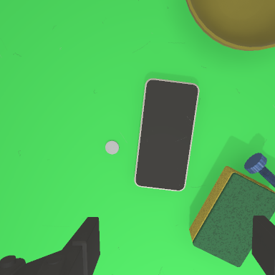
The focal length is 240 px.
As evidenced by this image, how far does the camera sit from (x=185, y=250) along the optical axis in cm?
34.7

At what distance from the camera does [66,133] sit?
0.335 metres

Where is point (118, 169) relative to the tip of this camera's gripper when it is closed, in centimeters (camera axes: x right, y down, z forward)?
(-4.4, -0.2, 22.3)

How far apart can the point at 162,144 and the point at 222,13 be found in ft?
0.591

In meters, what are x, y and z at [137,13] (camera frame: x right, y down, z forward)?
(0.001, -0.156, 0.306)

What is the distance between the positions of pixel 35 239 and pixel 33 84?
220 mm

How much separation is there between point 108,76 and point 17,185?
0.649ft

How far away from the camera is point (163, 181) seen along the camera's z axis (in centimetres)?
32.7

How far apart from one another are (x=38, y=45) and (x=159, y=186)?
24.2cm

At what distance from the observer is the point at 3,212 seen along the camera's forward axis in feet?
1.175

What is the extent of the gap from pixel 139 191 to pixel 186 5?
25.0 cm

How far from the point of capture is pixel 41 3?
31.3 cm

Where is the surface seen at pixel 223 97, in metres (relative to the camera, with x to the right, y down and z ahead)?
(0.114, -0.053, 0.313)

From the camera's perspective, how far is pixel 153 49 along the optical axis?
12.24 inches

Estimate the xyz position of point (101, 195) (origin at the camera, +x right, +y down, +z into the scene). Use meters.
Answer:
(-0.050, 0.081, 0.344)

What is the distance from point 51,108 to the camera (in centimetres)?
33.2

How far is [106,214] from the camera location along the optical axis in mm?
348

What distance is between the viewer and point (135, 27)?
0.309 meters

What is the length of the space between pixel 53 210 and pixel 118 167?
0.370 ft
